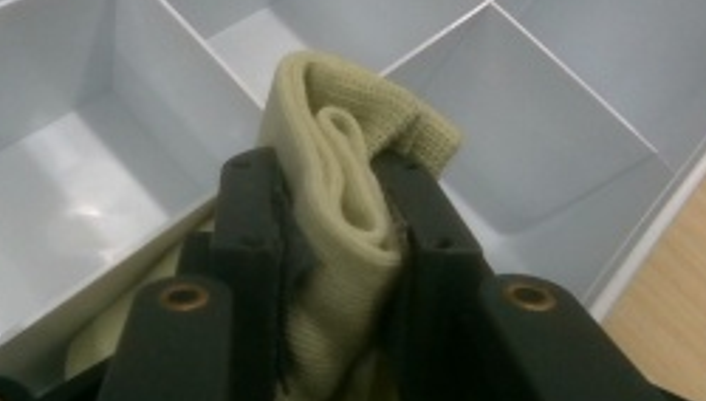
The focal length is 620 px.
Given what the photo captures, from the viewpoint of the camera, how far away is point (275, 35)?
21.3 centimetres

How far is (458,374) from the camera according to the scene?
0.254ft

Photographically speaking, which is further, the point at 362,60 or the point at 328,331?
the point at 362,60

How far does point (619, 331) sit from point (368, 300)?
161 mm

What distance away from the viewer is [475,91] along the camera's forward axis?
0.191 meters

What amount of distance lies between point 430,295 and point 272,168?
0.032 metres

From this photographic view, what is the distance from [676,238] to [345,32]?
14.3 centimetres

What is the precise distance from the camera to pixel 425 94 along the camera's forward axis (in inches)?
7.94

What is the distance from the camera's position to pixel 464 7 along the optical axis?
0.178m

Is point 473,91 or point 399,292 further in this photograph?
point 473,91

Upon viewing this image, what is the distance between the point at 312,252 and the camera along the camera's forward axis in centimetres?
8.2

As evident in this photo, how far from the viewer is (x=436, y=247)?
0.254 ft

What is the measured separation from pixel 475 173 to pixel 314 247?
0.448 ft

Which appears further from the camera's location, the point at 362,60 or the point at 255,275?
the point at 362,60

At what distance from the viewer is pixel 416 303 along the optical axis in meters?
0.076

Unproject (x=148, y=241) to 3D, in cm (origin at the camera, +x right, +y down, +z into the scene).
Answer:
(-3.1, 0.6, 9.1)

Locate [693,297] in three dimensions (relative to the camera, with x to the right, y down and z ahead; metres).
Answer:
(0.117, 0.033, 0.235)

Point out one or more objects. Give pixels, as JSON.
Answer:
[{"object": "folded cream cloth", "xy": [343, 199]}]
